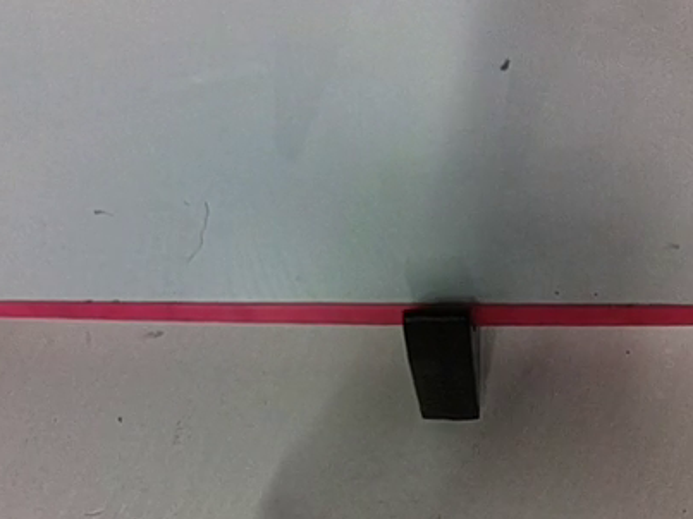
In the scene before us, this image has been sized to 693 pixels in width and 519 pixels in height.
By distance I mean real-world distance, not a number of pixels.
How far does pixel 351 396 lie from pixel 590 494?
61 millimetres

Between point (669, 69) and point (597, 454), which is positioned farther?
point (597, 454)

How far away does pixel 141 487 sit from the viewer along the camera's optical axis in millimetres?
137

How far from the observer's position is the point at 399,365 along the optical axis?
140mm

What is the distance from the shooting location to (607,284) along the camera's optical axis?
0.110 m

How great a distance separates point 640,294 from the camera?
0.366 feet

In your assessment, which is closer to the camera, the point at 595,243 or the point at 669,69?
the point at 669,69

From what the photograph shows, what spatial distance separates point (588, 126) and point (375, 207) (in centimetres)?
3.8

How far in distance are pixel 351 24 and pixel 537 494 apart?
0.106 m

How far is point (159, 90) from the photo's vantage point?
0.283 ft

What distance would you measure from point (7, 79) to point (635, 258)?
116 millimetres

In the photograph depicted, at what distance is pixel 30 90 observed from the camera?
0.087m

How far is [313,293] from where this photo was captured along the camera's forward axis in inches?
4.87

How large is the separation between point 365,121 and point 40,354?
124mm

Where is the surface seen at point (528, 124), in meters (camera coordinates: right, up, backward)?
(0.027, 0.020, -0.084)

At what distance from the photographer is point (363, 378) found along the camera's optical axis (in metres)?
0.140

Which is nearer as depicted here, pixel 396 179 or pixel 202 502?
pixel 396 179

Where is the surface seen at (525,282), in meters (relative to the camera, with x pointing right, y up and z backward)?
(0.035, -0.004, -0.113)

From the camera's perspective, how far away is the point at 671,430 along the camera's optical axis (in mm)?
122

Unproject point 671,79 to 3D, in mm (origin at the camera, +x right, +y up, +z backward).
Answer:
(46, 27, -74)

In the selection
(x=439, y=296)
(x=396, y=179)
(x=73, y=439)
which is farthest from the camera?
(x=73, y=439)

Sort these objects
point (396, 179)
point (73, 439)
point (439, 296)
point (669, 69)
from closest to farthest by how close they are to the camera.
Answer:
point (669, 69) → point (396, 179) → point (439, 296) → point (73, 439)

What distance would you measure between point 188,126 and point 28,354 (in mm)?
106
